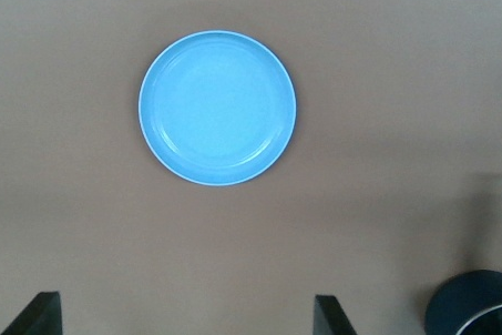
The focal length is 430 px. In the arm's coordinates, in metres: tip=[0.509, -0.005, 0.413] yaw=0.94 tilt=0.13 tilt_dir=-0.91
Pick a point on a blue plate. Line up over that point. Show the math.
Blue plate: at (218, 98)
Spot straight below the gripper: (219, 119)
Error right in the image ≈ -0.001 m
Error up in the image ≈ 0.027 m
Image right, in the arm's axes = (cos(yaw), sin(yaw)) = (cos(0.94), sin(0.94)) = (0.590, 0.808)
Image up, in the arm's axes = (-sin(yaw), cos(yaw)) = (-0.808, 0.590)
Move = error right * image right + error up * image up = -0.001 * (0.590, 0.808) + 0.027 * (-0.808, 0.590) = (-0.022, 0.015) m
Goal = tip + move = (0.509, -0.005) + (-0.022, 0.015) = (0.487, 0.010) m
Length of the move = sqrt((-0.022)^2 + 0.015^2) = 0.027 m
Lined up already (within 0.02 m)? 0.027 >= 0.02, so no
